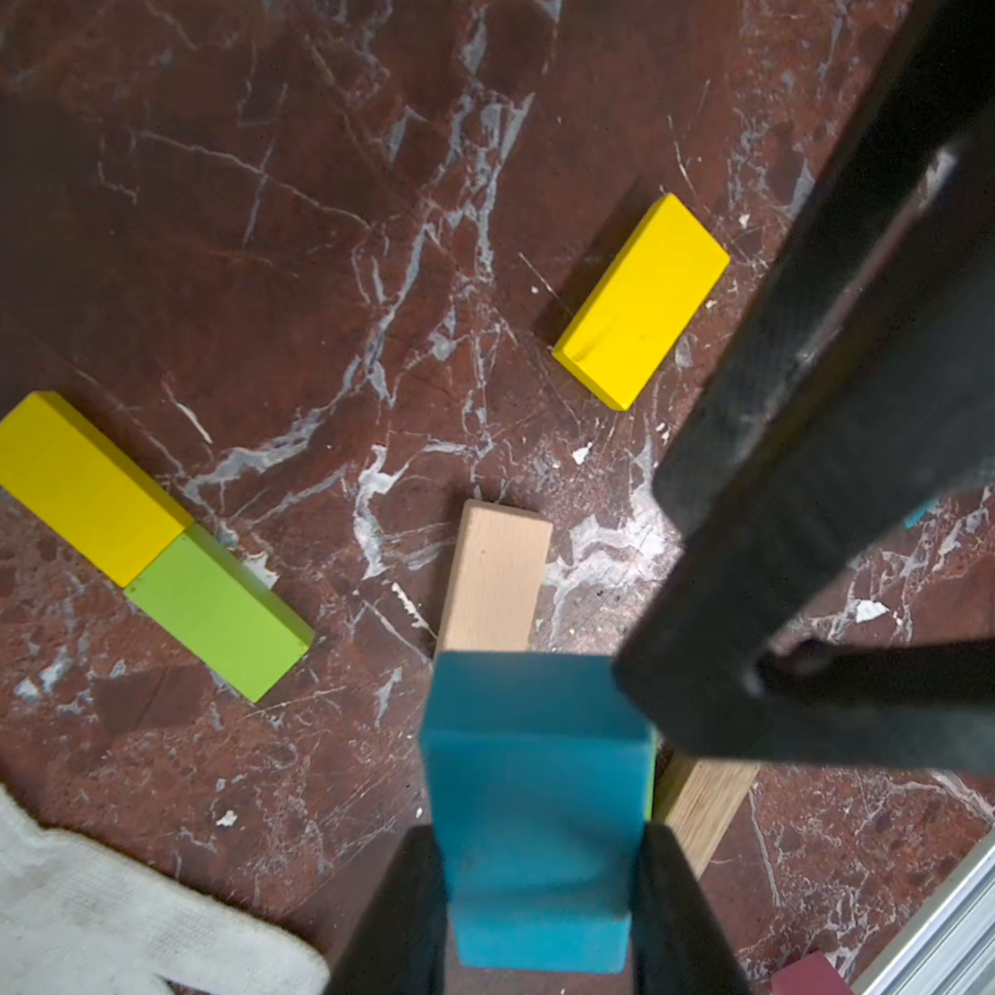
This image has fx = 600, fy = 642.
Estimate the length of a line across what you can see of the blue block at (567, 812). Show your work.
Physical span: about 2.9 cm
Edges: (432, 806), (647, 816)
Span in the image = sqrt((647 - 432)^2 + (816 - 806)^2) = 215 px
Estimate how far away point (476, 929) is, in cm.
9.5
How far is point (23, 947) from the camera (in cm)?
19.0
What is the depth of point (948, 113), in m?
0.071
